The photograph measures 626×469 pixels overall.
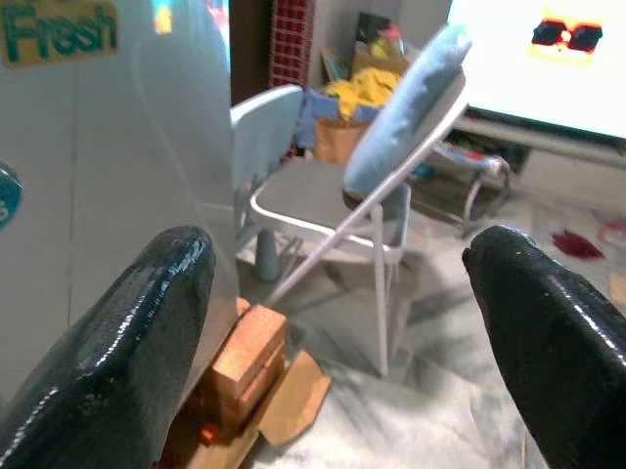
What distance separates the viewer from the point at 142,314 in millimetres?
64

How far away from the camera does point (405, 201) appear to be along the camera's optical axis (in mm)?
1039

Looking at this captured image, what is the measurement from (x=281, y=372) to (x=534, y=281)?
3.238 ft

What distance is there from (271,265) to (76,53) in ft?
3.17

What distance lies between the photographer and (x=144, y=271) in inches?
2.89

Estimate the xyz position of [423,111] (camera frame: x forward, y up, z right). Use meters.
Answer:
(0.858, 0.255, 0.239)

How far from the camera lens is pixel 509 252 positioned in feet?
0.28

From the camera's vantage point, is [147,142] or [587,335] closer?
[587,335]

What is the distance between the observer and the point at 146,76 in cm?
41.4

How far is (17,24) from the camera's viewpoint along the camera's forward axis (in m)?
0.28

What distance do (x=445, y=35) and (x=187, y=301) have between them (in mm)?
926

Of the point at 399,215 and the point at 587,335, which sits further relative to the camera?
the point at 399,215

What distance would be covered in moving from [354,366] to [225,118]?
2.396 ft

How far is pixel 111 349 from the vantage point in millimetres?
59

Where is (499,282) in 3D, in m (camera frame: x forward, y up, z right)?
(0.087, -0.012, 0.041)

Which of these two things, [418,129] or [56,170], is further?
[418,129]

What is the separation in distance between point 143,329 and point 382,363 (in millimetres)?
1024

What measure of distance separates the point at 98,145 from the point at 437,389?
963 millimetres

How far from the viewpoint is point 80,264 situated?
1.281 feet

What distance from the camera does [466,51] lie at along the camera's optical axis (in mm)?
829

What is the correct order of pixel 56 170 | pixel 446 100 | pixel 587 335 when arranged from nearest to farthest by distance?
pixel 587 335, pixel 56 170, pixel 446 100

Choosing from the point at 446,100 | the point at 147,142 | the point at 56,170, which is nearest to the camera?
the point at 56,170

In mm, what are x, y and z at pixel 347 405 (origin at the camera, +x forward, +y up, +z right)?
(954, -423, 85)
